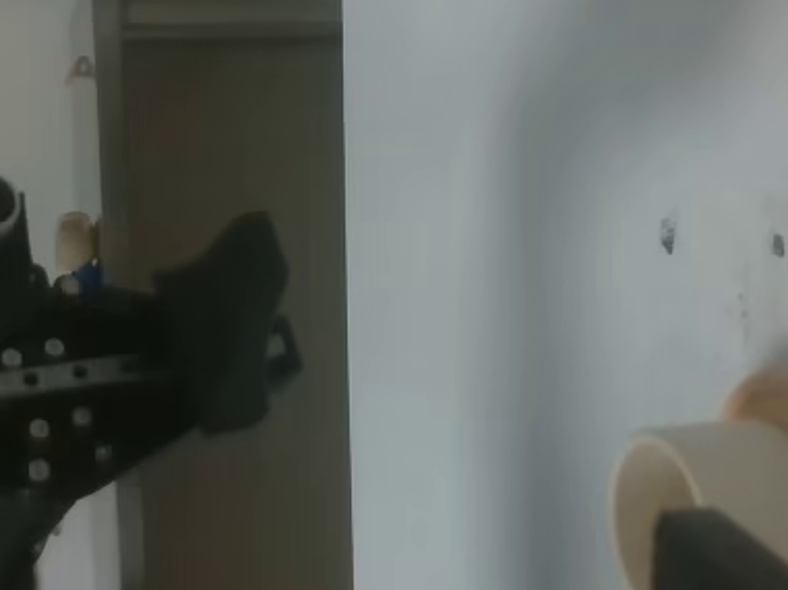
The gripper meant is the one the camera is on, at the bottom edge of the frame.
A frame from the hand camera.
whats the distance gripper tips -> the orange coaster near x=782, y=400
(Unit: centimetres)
26 centimetres
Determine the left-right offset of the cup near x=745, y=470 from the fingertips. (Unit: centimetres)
Right: 11 centimetres
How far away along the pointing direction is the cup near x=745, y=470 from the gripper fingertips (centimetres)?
18 centimetres
